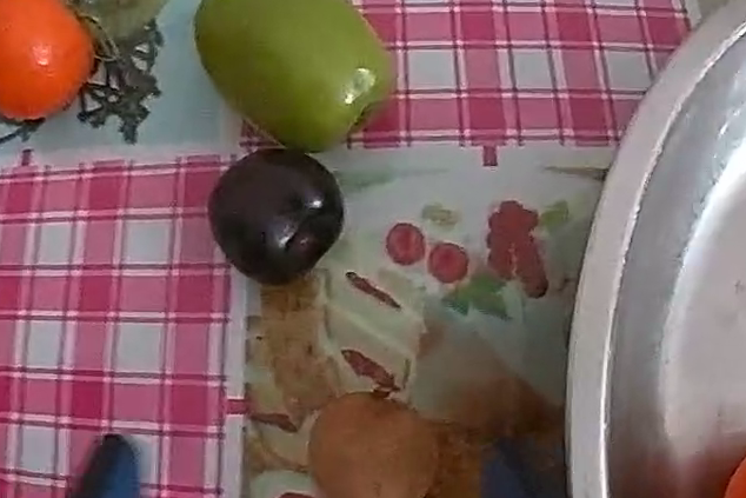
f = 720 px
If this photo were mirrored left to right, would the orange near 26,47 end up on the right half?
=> Yes
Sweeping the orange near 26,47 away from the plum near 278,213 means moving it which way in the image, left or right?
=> Left
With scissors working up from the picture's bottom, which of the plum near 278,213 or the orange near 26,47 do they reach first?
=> The plum
